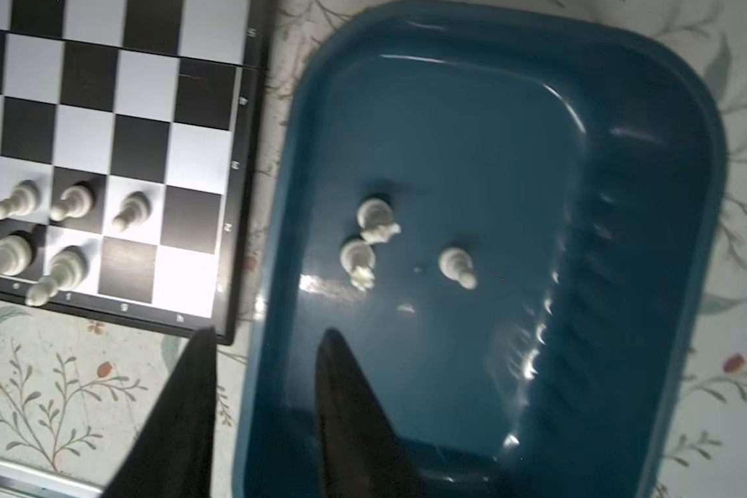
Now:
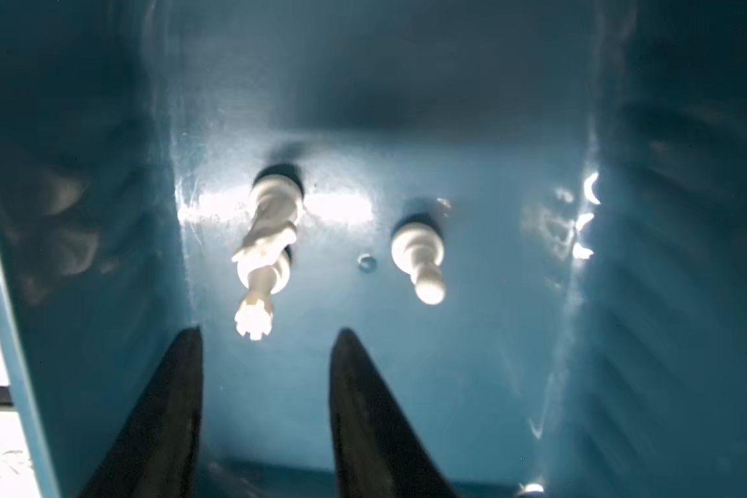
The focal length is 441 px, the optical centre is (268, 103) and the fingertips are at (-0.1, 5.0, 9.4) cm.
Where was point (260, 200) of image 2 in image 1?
[370, 210]
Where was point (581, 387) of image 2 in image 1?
[541, 381]
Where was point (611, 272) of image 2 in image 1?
[565, 303]
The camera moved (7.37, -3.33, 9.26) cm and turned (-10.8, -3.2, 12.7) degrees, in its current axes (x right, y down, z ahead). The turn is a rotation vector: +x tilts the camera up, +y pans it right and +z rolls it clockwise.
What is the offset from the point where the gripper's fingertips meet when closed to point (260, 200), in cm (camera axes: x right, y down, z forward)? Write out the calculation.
Match in image 1: (370, 210)
Lens distortion: small
Without the rotation = (370, 210) rotated by (10.8, 3.2, -12.7) degrees = (405, 99)
Shift in x = 405 - 260 = 145 px
Pixels from centre = 405 - 268 = 137 px
Depth = (focal length * move right - pixels from centre * move ahead) / shift = (441 * 7.37 - 137 * 9.26) / 145 = (3250.17 - 1268.62) / 145 = 1981.55 / 145 = 13.7 cm
Right of the camera ~ -0.3 cm
Down from the camera ~ 2.8 cm
Offset = (right, down, depth) - fingertips = (-0.3, 2.8, 13.7) - (-0.1, 5.0, 9.4) = (-0.2, -2.2, 4.3) cm
Would the fingertips close on that exact spot? no
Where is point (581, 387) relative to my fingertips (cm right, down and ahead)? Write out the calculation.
Match in image 1: (541, 381)
Lens distortion: small
Without the rotation = (541, 381) rotated by (10.8, 3.2, -12.7) degrees = (596, 221)
Shift in y = 221 - 387 = -166 px
Pixels from centre = 221 - 103 = 118 px
Depth = (focal length * move down - pixels from centre * move ahead) / shift = (441 * (-3.33) - 118 * 9.26) / (-166) = (-1468.53 - 1092.68) / (-166) = -2561.21 / (-166) = 15.4 cm
Right of the camera ~ 11.0 cm
Down from the camera ~ 9.3 cm
Offset = (right, down, depth) - fingertips = (11.0, 9.3, 15.4) - (-0.1, 5.0, 9.4) = (11.1, 4.3, 6.0) cm
Would the fingertips close on that exact spot? no
